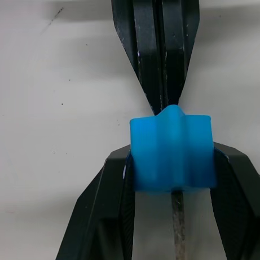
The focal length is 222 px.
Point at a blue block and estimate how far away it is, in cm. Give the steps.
Location: (172, 151)
Edge pixels: (168, 106), (175, 189)
Apparent size = sqrt((175 - 168)^2 + (189 - 106)^2) = 83 px
Actual size: about 2.9 cm
Distance from the camera = focal length * actual size / apparent size = 222 * 2.9 / 83 = 7.8 cm
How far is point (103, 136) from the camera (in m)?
0.108
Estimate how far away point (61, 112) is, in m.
0.113
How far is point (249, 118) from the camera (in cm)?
11.0
